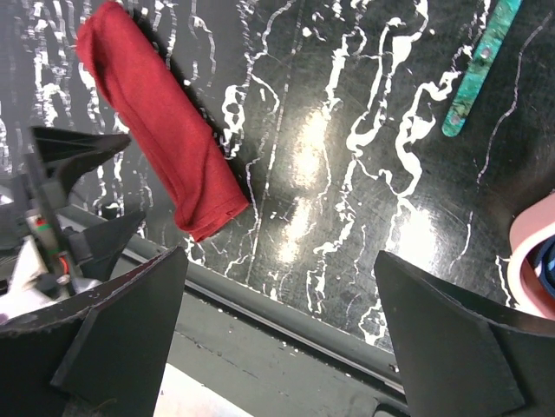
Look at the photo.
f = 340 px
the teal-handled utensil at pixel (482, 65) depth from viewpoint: 9.0 inches
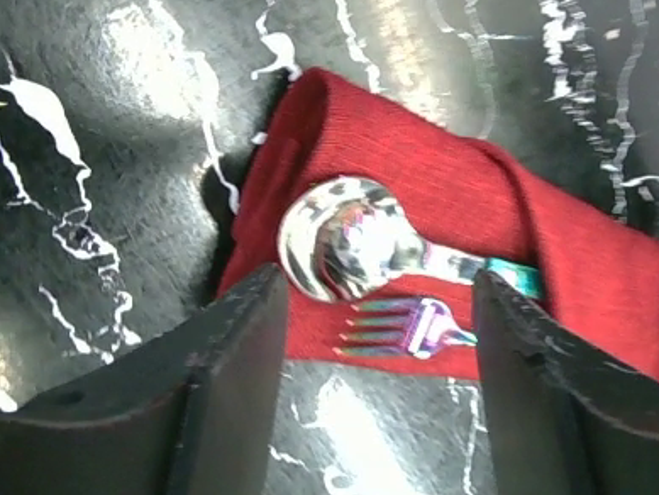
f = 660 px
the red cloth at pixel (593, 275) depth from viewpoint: 10.9 inches
